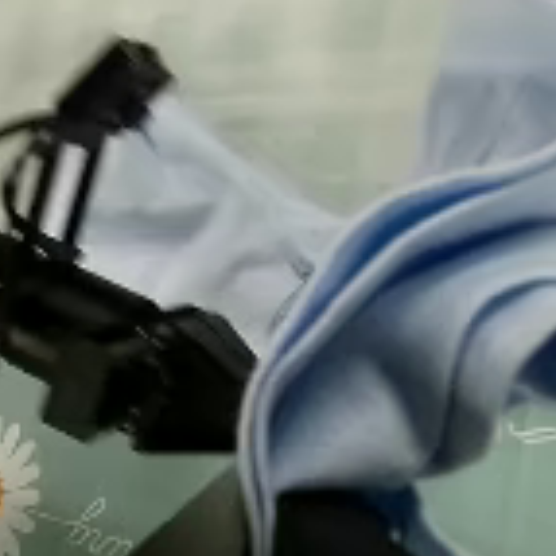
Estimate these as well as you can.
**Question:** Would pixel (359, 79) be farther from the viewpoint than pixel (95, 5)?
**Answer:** Nope.

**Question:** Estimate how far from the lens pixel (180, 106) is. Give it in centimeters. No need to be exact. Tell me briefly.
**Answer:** It's roughly 62 cm from the lens.

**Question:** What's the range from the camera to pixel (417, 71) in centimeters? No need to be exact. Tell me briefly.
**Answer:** The depth is 52 cm.

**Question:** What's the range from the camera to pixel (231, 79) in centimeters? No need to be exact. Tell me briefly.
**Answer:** I'd say 60 cm.

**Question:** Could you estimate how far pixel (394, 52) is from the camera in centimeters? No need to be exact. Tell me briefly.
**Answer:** About 53 cm from the camera.

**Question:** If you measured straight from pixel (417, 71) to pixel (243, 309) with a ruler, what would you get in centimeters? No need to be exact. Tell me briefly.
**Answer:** They're about 18 cm apart.

